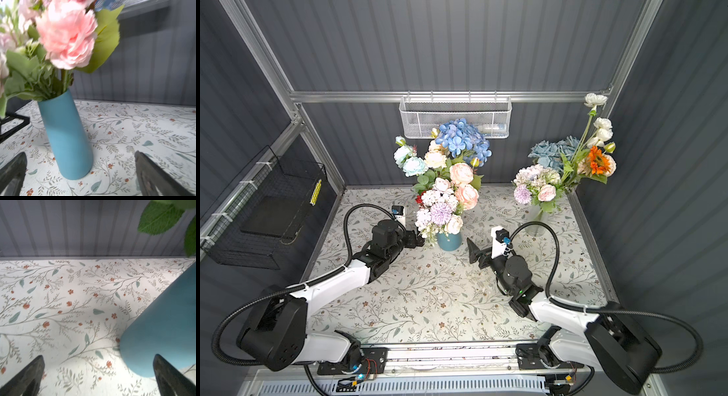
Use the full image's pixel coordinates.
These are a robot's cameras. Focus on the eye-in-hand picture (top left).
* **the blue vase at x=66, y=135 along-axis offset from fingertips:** 11.4 cm
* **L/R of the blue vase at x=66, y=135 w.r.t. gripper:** Left
